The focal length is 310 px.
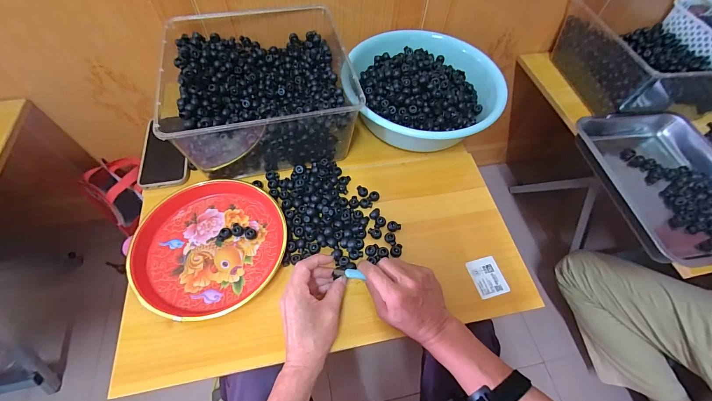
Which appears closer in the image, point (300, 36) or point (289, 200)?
point (289, 200)

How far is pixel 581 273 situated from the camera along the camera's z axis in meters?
0.742

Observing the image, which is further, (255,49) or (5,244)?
(5,244)

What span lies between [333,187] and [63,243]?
826 millimetres

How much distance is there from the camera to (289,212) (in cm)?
50.8

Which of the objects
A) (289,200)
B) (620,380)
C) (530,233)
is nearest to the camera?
(289,200)

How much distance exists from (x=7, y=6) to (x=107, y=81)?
0.504ft

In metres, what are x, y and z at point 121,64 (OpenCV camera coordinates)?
(-0.439, -0.254, 0.582)

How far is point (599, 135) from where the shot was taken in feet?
2.107

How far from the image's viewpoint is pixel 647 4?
25.09 inches

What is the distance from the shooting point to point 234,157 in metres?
0.489

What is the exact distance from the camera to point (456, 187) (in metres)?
0.553

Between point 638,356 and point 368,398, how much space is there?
1.990ft

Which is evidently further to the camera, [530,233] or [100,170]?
[530,233]

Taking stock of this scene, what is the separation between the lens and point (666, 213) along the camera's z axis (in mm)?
530

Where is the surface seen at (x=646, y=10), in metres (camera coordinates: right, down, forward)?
(0.604, -0.395, 0.646)

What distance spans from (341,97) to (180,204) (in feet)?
1.052

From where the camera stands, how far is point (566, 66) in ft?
2.209

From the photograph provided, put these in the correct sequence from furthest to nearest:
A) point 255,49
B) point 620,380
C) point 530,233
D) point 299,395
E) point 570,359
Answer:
point 530,233, point 570,359, point 620,380, point 255,49, point 299,395

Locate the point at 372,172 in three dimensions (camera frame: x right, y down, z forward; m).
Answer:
(0.031, -0.052, 0.574)

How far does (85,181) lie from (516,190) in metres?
1.228

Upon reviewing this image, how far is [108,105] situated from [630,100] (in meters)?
1.010

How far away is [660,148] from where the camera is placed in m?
0.592
